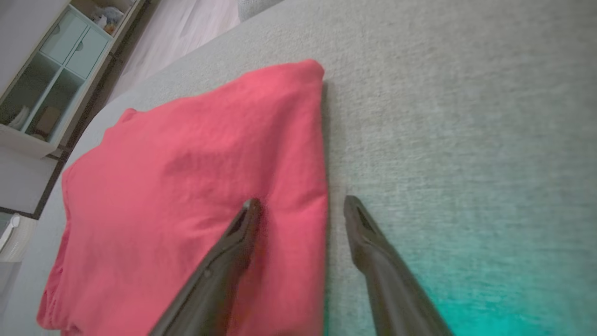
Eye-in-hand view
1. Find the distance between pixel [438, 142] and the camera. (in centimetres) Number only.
8.8
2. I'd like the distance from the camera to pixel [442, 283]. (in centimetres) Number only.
7.3
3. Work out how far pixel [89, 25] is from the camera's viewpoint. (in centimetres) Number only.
161.2
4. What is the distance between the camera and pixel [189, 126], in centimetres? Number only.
10.7
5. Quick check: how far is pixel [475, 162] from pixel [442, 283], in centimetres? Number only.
4.3
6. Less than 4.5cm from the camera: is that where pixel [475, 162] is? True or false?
False
